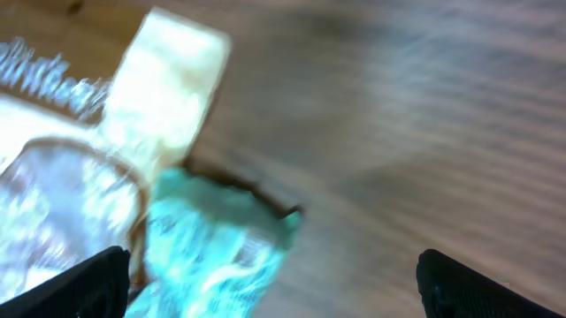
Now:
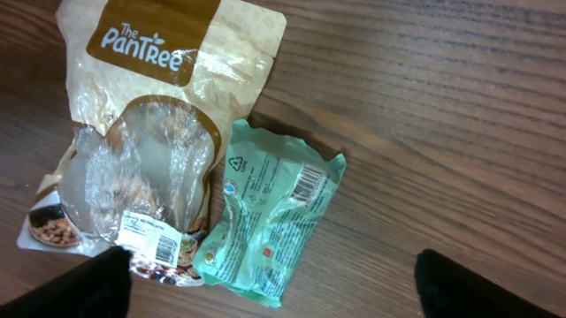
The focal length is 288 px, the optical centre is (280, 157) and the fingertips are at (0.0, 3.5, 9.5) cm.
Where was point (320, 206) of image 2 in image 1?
[268, 275]
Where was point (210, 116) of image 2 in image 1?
[129, 164]
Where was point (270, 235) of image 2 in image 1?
[207, 306]
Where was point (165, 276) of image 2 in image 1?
out of view
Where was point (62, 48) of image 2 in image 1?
out of view
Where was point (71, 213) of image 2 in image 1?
out of view
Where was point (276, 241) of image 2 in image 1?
[214, 313]
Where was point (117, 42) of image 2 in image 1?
[3, 67]
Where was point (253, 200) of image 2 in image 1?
[183, 270]
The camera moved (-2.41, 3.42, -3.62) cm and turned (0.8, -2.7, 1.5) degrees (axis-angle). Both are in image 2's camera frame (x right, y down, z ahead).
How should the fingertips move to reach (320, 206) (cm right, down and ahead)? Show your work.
Match in image 1: (268, 275)
Lens distortion: small
With the camera's turn undone = (268, 275) rotated by (-0.8, 2.7, -1.5) degrees = (285, 280)
Disparity in y = 280 − 206 = 74 px
Pixels from centre = 280 − 157 = 123 px
Depth = (focal length × move down − pixels from centre × move ahead) ÷ disparity = (288 × 3.42 − 123 × (-3.62)) ÷ 74 = (984.96 − (-445.26)) ÷ 74 = 1430.22 ÷ 74 = 19.3 cm
Right of the camera = (x − centre x) × depth ÷ focal length = (320 − 280) × 19.3 ÷ 288 = 2.7 cm
Down from the camera = (y − centre y) × depth ÷ focal length = (206 − 157) × 19.3 ÷ 288 = 3.3 cm
From the fingertips = (right, down, depth) − fingertips = (2.7, 3.3, 19.3) − (0.0, 3.5, 9.5) = (2.7, -0.2, 9.8) cm
Between the fingers? no
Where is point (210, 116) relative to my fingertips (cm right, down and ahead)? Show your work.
Match in image 1: (129, 164)
Lens distortion: small
With the camera's turn undone = (129, 164) rotated by (-0.8, 2.7, -1.5) degrees = (146, 172)
Disparity in x = 146 − 210 = -64 px
Pixels from centre = 146 − 280 = -134 px
Depth = (focal length × move right − pixels from centre × move ahead) ÷ disparity = (288 × (-2.41) − (-134) × (-3.62)) ÷ (-64) = (-694.08 − 485.08) ÷ (-64) = -1179.16 ÷ (-64) = 18.4 cm
Right of the camera = (x − centre x) × depth ÷ focal length = (210 − 280) × 18.4 ÷ 288 = -4.5 cm
Down from the camera = (y − centre y) × depth ÷ focal length = (116 − 157) × 18.4 ÷ 288 = -2.6 cm
From the fingertips = (right, down, depth) − fingertips = (-4.5, -2.6, 18.4) − (0.0, 3.5, 9.5) = (-4.5, -6.1, 8.9) cm
Between the fingers? no
